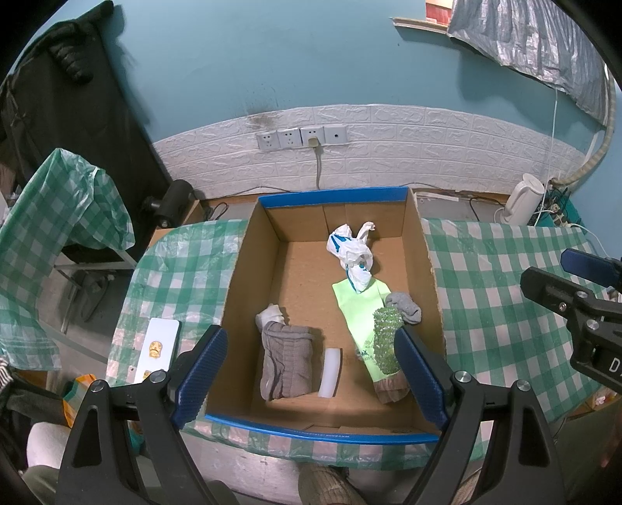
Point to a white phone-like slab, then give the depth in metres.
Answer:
[158, 346], 0.343 metres

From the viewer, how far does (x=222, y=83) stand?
24.06 inches

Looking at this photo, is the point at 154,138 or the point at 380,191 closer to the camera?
the point at 380,191

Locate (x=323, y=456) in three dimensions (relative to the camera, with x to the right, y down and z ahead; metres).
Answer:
(0.017, 0.240, 0.222)

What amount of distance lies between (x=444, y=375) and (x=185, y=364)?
9.5 cm

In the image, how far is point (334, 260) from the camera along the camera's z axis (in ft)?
1.285

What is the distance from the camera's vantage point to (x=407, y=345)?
0.095 metres

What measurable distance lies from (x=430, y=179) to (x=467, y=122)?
0.310 m

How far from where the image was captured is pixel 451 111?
0.600 m

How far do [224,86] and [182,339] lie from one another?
788 mm

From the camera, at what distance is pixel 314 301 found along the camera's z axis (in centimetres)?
35.8

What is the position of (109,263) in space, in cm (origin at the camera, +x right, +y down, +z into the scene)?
(-76.8, 0.6, 67.7)

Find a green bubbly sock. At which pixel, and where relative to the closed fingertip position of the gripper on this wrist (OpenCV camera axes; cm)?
(386, 340), offset (7.9, 4.6, 9.7)

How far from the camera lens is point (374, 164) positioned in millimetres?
858

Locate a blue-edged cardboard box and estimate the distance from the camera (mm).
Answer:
(333,193), 323 mm

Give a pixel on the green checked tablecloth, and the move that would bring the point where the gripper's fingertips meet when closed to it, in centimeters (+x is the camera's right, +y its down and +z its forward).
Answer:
(498,311), offset (31.5, 4.7, 16.9)

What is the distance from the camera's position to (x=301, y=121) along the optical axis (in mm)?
738

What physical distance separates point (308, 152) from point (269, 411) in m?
0.850

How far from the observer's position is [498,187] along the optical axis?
809 mm

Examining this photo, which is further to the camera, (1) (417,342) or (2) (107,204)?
(2) (107,204)

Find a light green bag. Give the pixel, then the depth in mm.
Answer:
(360, 311), 299 mm

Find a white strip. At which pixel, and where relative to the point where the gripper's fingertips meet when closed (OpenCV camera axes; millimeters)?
(331,372), offset (28, 107, 152)

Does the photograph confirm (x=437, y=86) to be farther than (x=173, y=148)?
No
